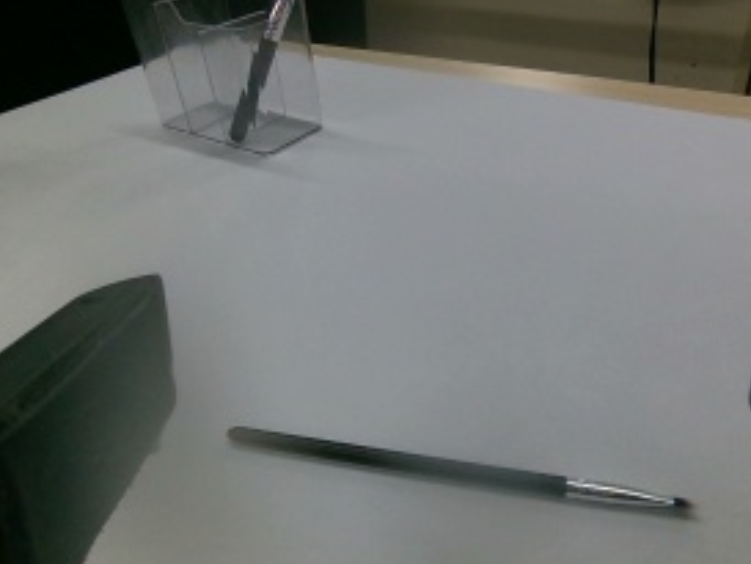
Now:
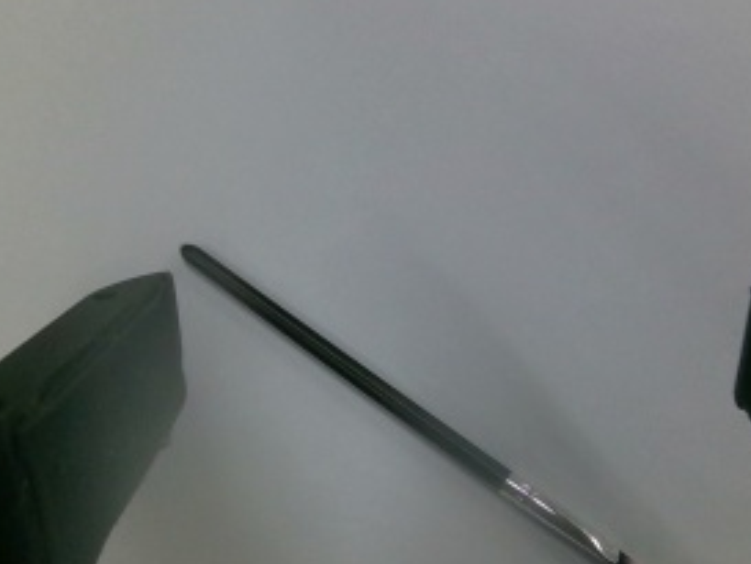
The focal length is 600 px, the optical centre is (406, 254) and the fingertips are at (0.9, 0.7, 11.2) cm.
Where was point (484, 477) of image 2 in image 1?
[540, 491]
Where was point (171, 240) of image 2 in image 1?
[219, 426]
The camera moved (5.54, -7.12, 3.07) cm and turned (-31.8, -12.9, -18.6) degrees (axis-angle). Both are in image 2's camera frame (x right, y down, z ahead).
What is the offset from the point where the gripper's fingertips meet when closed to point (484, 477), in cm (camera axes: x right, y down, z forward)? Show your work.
Match in image 1: (540, 491)
Lens distortion: small
Without the rotation = (540, 491) rotated by (31.8, 12.9, 18.6) degrees = (646, 206)
Shift in y = 206 − 477 = -271 px
Pixels from centre = 206 − 254 = -48 px
Depth = (focal length × move down − pixels from centre × move ahead) / shift = (600 × (-7.12) − (-48) × 3.07) / (-271) = (-4272 − (-147.36)) / (-271) = -4124.64 / (-271) = 15.2 cm
Right of the camera = (x − centre x) × depth / focal length = (484 − 406) × 15.2 / 600 = 2.0 cm
Down from the camera = (y − centre y) × depth / focal length = (477 − 254) × 15.2 / 600 = 5.6 cm
From the fingertips = (right, down, depth) − fingertips = (2.0, 5.6, 15.2) − (0.9, 0.7, 11.2) = (1.1, 4.9, 4.0) cm
Between the fingers? no
